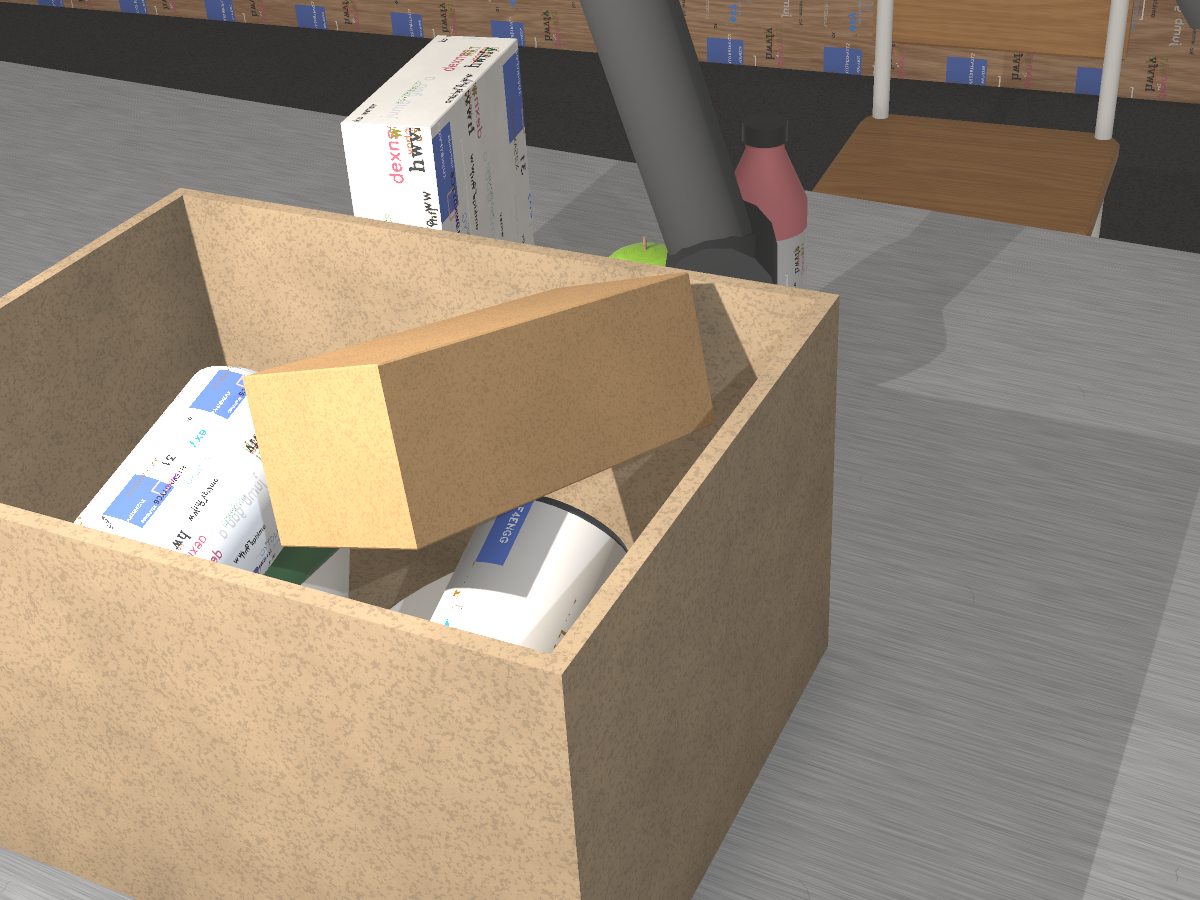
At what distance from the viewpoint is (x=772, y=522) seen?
741 mm

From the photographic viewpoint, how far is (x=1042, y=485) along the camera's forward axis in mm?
1008

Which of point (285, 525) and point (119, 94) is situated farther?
point (119, 94)

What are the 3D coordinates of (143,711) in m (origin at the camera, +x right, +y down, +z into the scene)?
(-0.193, 0.111, 0.672)

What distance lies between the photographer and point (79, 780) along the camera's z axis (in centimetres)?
72.5

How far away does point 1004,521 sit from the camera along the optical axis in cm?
97.8

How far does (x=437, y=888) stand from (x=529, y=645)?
0.105 metres

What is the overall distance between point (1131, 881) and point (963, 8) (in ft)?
7.072

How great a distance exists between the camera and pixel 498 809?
60.0cm

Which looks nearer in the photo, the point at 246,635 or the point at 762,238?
the point at 246,635

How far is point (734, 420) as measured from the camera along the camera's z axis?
2.225 ft

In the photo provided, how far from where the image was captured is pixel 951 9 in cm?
265.4

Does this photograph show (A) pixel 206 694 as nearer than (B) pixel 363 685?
No

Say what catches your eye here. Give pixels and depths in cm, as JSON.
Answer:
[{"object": "box", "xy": [477, 412], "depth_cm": 66.2}]

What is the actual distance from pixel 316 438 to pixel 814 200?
823 mm

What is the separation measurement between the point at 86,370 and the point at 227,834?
0.986 feet

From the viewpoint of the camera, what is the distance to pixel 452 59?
1117 millimetres

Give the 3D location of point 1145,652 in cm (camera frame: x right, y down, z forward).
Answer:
(29.9, 11.1, 87.0)
